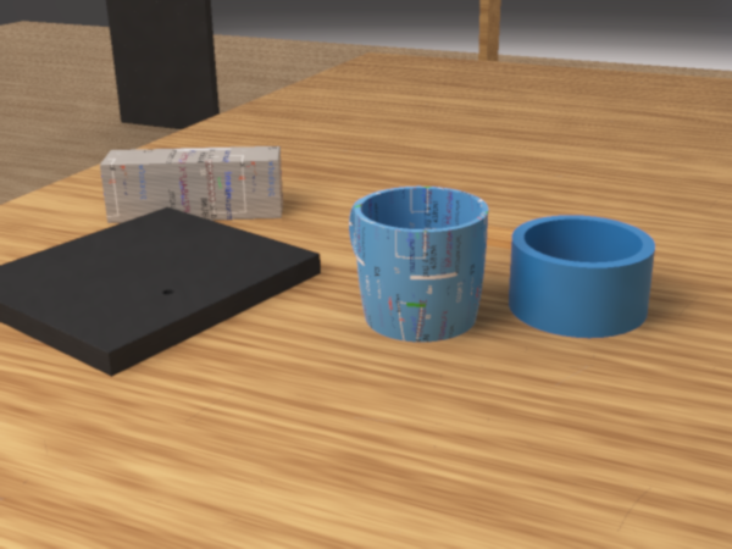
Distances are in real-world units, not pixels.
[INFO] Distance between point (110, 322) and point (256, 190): 22.9 cm
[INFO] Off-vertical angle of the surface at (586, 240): 0 degrees
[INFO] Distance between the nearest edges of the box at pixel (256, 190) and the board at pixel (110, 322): 0.7 cm
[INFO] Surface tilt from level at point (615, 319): 90 degrees
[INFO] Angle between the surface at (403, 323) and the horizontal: 82 degrees
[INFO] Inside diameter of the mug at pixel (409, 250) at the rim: 7.6 cm
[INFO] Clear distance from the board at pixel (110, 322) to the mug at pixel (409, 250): 3.2 cm
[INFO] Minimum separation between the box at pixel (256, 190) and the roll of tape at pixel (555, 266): 23.0 cm
